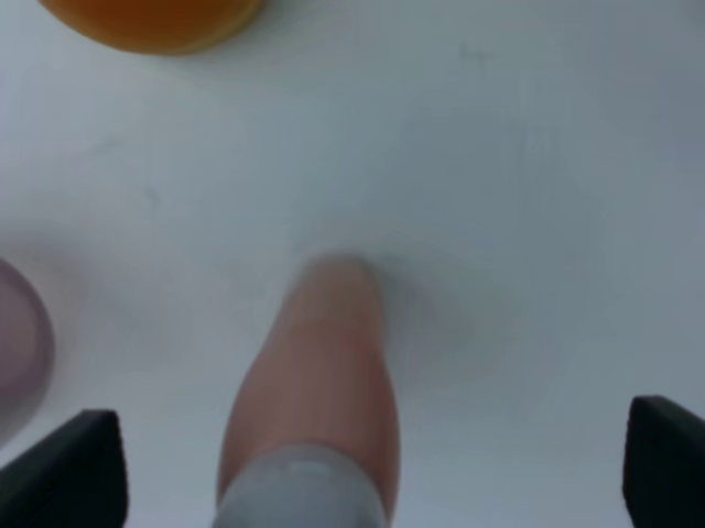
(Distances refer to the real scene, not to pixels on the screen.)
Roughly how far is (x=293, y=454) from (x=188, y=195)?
0.373ft

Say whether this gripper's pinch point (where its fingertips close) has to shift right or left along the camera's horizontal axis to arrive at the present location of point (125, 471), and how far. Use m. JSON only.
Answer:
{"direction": "left", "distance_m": 0.045}

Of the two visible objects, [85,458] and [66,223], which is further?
[66,223]

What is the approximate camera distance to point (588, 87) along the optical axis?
20.0cm

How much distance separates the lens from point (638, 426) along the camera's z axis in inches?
4.46

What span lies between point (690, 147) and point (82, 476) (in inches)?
7.46

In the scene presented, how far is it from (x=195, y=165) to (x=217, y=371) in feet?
0.212

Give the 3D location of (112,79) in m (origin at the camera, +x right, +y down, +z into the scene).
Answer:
(-0.069, -0.055, 0.194)

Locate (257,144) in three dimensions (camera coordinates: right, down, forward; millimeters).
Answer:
(-28, -37, 198)

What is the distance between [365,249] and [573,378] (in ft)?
0.263

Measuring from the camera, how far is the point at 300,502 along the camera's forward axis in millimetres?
98

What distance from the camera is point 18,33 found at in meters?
0.190

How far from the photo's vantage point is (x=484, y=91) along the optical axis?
199 mm

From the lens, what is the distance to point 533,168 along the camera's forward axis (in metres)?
0.203

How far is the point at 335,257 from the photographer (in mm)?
205

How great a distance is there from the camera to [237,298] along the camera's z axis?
20.7 centimetres

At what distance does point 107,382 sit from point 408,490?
103mm

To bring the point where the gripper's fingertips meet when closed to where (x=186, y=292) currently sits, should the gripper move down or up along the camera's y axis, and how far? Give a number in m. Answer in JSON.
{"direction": "up", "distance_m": 0.023}

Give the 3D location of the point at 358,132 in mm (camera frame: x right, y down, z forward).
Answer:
(2, -41, 199)

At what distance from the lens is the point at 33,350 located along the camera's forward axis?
198 millimetres

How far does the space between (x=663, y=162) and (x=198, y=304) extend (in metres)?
0.149

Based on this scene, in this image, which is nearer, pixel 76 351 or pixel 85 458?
pixel 85 458

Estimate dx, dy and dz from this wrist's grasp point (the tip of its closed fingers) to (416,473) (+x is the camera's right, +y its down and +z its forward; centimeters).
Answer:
(1.7, 3.7, 10.0)

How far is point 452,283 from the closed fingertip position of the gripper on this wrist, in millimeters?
97

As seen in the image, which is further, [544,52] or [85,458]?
[544,52]
